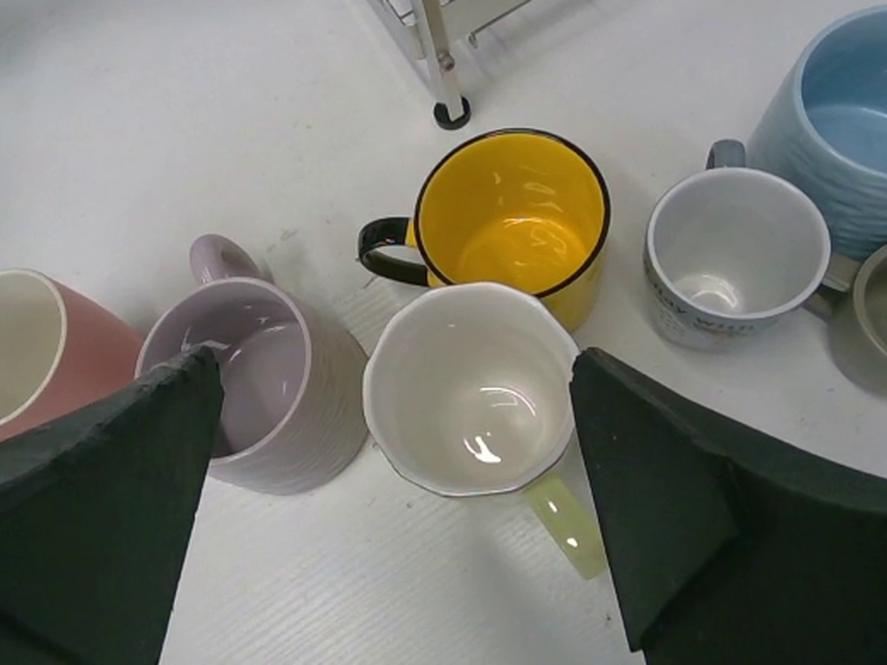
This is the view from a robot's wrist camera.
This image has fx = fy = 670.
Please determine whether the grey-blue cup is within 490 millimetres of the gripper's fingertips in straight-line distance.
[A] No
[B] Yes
[B]
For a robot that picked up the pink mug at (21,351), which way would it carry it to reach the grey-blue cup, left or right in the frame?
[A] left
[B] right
[B]
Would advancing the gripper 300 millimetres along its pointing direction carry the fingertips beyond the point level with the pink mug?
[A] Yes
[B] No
[A]
